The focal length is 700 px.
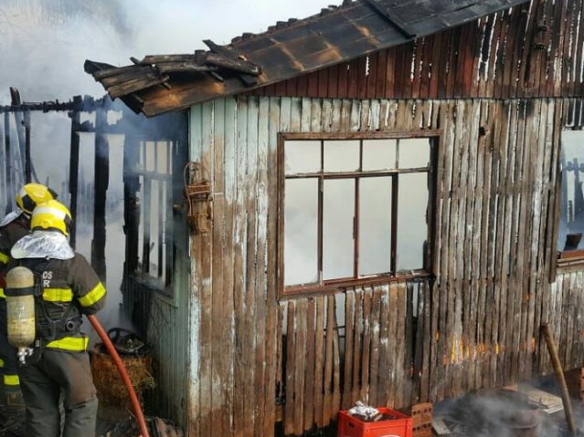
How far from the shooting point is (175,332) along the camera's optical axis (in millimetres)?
6756

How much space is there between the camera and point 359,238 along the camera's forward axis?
786 centimetres

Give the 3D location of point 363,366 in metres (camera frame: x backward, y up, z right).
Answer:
(-7.67, -1.61, 0.77)

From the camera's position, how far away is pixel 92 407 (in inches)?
234

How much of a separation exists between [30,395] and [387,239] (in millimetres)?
4366

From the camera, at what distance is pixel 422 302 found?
26.3 ft

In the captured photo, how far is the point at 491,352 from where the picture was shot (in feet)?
28.6

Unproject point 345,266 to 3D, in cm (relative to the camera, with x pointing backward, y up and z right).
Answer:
(-795, -55, 61)

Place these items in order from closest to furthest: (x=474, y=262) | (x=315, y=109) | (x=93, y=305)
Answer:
(x=93, y=305)
(x=315, y=109)
(x=474, y=262)

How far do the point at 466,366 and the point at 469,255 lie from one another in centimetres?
136

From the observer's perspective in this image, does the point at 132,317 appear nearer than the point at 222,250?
No

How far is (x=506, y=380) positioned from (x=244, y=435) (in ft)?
12.3

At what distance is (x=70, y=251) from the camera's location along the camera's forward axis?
584 cm

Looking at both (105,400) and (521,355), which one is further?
(521,355)

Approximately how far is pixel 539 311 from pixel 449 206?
2.21 metres

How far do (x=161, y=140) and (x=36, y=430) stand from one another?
2946mm

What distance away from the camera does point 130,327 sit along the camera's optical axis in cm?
797

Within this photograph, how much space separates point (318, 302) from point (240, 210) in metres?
1.34

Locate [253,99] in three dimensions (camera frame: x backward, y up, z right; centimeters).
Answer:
(-656, 110, -36)

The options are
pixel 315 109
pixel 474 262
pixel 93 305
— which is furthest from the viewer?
pixel 474 262

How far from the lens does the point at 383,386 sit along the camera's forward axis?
785 centimetres

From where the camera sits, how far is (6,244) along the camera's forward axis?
22.7 feet

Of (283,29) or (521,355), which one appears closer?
(283,29)
